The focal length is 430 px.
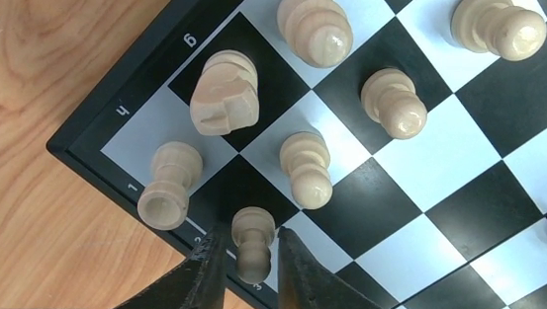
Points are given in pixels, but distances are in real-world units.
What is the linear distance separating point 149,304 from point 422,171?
0.345 ft

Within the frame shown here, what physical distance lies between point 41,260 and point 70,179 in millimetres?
45

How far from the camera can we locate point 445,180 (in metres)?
0.151

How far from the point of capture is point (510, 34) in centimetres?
10.4

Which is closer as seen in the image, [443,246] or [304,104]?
[304,104]

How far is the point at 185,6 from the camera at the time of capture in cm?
12.4

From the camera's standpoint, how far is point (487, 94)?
0.454ft

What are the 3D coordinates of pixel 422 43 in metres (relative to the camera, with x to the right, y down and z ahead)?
(0.044, -0.033, 0.131)

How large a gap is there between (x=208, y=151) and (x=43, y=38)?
6.6 cm

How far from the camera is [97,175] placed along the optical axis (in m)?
0.145

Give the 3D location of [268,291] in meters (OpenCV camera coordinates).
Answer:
(-0.002, 0.056, 0.171)

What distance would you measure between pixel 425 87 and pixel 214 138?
6.9 cm

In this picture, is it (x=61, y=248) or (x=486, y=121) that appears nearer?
(x=486, y=121)

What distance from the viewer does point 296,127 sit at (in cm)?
14.0

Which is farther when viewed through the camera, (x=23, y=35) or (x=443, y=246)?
(x=443, y=246)

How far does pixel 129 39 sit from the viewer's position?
143 millimetres

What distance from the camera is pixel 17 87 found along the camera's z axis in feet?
0.482

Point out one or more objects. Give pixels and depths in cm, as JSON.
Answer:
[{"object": "board", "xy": [126, 108], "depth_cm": 13.5}]
